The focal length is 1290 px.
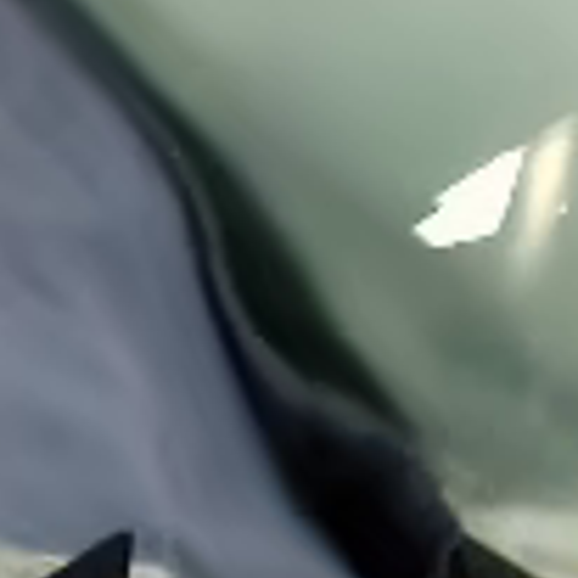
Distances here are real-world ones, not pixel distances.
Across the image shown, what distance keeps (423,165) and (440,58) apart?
16mm

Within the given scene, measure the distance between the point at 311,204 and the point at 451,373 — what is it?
3.1 centimetres

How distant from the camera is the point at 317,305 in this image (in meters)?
0.171

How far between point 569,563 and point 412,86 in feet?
0.302

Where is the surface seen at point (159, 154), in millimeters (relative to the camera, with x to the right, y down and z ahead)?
(-16, -17, 160)

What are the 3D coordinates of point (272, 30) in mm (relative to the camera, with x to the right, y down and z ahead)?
(-2, -27, 136)

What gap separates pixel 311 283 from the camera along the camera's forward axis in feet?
0.550

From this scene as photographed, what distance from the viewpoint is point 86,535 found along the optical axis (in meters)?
0.285

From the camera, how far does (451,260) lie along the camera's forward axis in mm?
151

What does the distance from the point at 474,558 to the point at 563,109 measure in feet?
0.254

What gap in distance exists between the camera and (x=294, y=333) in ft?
0.585

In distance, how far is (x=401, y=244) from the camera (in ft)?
0.504

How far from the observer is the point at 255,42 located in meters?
0.138

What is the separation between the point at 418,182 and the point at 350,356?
4.0 centimetres

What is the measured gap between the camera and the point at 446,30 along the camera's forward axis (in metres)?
0.125

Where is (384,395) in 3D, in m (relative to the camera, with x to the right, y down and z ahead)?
(0.013, 0.015, 0.181)

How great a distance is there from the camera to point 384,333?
0.556ft

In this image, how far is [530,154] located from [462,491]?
7.3 centimetres
